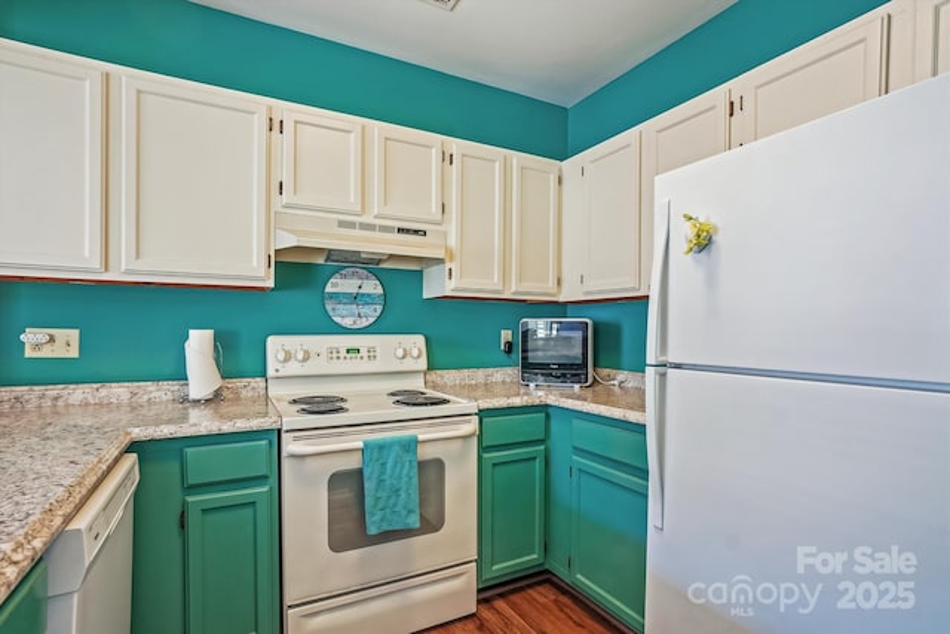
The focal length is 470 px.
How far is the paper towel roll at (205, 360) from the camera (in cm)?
186.4
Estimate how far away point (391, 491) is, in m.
1.742
